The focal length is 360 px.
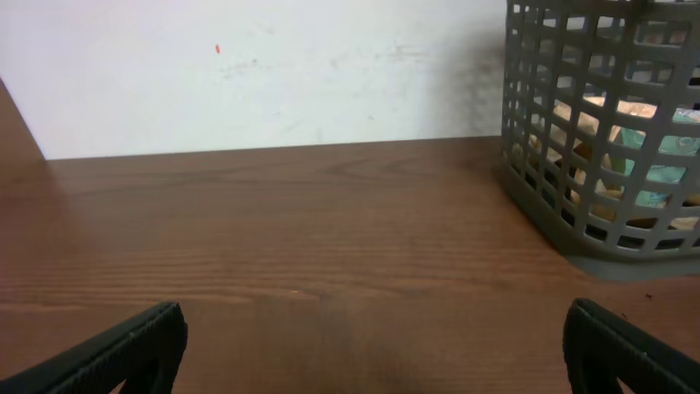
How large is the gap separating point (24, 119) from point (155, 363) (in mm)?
730

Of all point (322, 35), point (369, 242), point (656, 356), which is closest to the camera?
point (656, 356)

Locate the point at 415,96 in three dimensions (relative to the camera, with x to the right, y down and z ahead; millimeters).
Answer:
(102, -164, 580)

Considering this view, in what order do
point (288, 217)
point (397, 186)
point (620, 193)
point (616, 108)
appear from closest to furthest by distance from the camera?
point (616, 108), point (620, 193), point (288, 217), point (397, 186)

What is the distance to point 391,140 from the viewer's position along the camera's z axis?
2.033 ft

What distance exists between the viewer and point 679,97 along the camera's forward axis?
0.218 metres

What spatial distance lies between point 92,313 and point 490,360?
34.4cm

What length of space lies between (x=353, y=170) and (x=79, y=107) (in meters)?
0.470

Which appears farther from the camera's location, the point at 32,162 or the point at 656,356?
the point at 32,162

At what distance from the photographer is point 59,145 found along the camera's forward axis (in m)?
0.616

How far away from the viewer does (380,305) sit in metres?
0.311

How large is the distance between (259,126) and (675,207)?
21.29 inches

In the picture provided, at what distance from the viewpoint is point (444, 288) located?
1.064ft

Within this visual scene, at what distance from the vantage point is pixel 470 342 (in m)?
0.275

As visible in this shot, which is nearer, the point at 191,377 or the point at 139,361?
the point at 139,361

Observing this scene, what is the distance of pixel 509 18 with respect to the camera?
0.362 metres

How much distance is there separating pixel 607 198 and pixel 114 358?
32.7 centimetres

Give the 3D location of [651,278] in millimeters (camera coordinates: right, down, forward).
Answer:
(272, 74, 320)

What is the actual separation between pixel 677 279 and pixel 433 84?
39.5 cm

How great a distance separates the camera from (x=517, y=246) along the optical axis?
36.7 cm

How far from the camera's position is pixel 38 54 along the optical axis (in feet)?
1.766

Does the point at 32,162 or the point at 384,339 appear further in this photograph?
the point at 32,162

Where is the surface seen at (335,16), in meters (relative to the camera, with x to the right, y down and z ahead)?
(-0.026, -0.264, 0.518)
